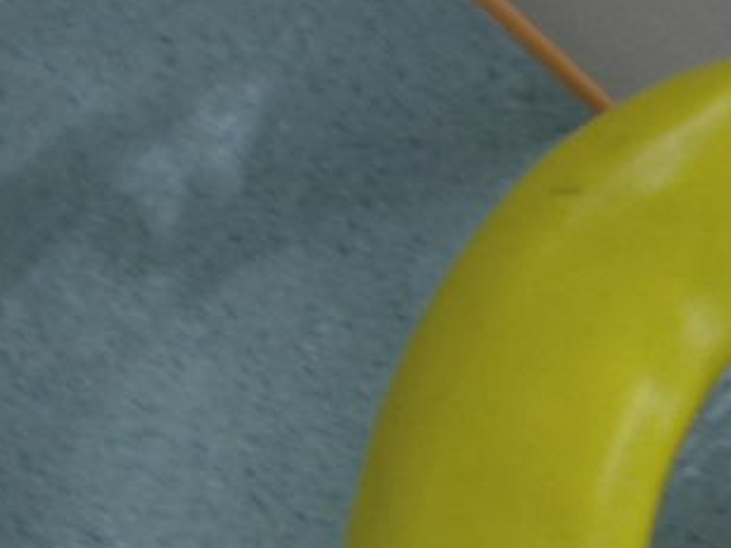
Can you tell me which is farther away, the spot at pixel column 729, row 134 or the spot at pixel column 221, row 179?
spot at pixel column 221, row 179

Does the spot at pixel column 646, row 321 appear closer to the camera than the spot at pixel column 706, row 17 in this picture?
yes

From the camera's point of view, which is nearer: the spot at pixel column 369, row 328 or the spot at pixel column 615, row 523?
spot at pixel column 615, row 523

Quick one: depth of the spot at pixel column 694, row 397 (centimetres)? Digits only.
15.1

